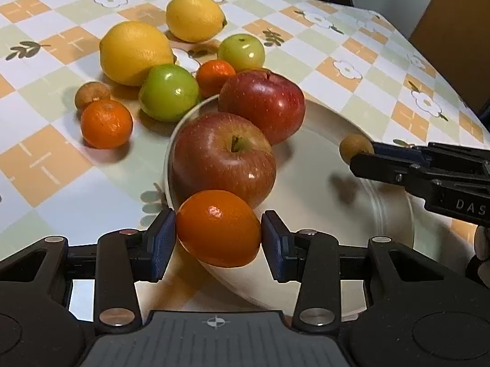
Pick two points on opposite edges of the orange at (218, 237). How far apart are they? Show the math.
Physical size ≈ 3.4 cm
Edge pixels: (218, 189), (218, 267)
Size in pixels = 267 − 189 = 78 px
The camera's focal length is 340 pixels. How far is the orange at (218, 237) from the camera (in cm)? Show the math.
Depth = focal length × physical size ÷ size in pixels = 340 × 3.4 ÷ 78 = 14.8 cm
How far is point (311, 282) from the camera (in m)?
0.074
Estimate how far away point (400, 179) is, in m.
0.208
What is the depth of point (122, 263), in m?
0.084
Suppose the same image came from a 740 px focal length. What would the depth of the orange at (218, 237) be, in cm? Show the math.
Depth = focal length × physical size ÷ size in pixels = 740 × 3.4 ÷ 78 = 32.3 cm
